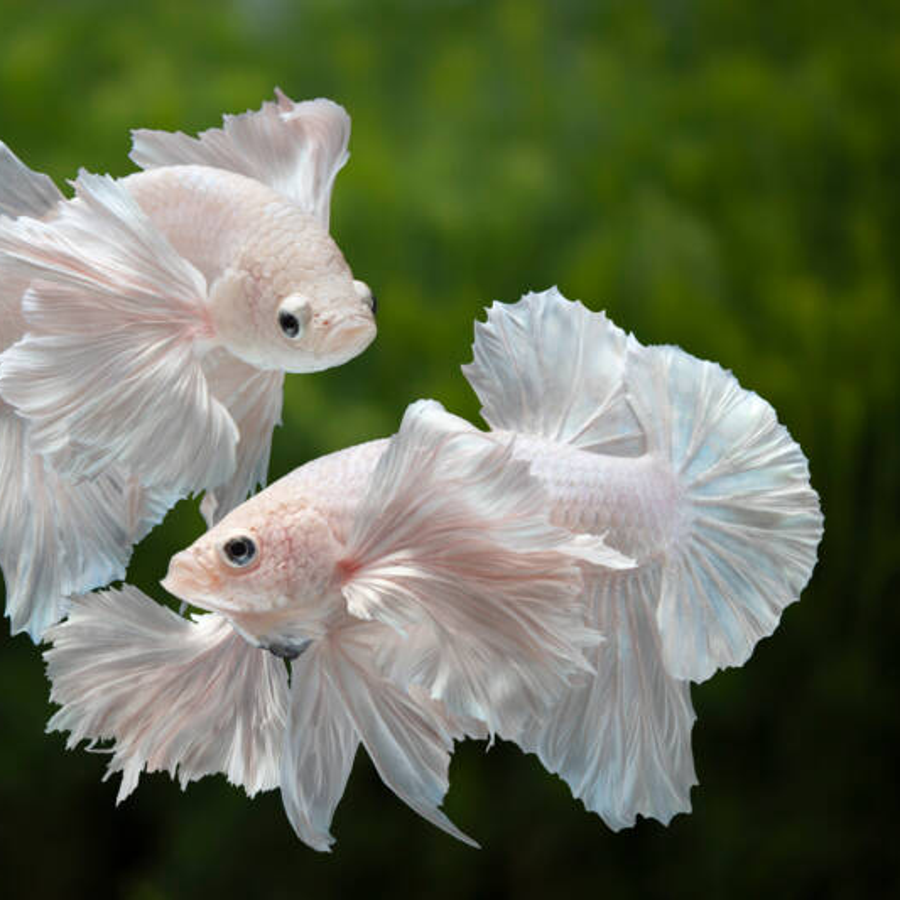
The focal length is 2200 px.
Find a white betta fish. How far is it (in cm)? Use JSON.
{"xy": [471, 588], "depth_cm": 16.5}
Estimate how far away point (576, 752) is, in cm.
17.4
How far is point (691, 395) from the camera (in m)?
0.177
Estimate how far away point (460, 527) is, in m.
0.163
